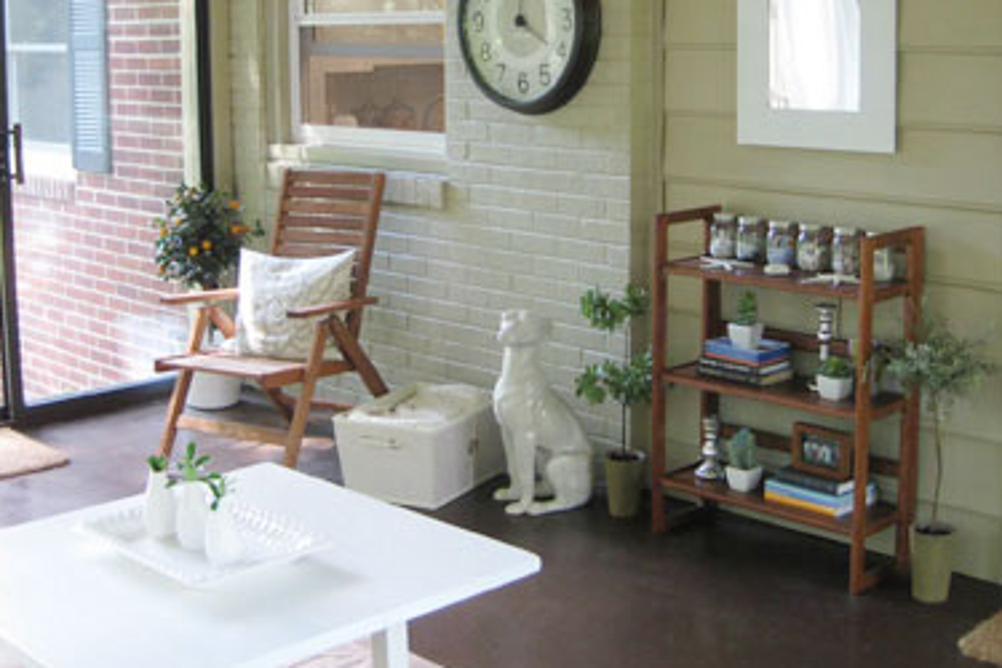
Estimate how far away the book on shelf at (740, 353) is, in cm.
422.3
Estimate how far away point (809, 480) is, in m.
4.111
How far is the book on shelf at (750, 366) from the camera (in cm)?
421.5
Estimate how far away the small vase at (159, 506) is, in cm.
295.5
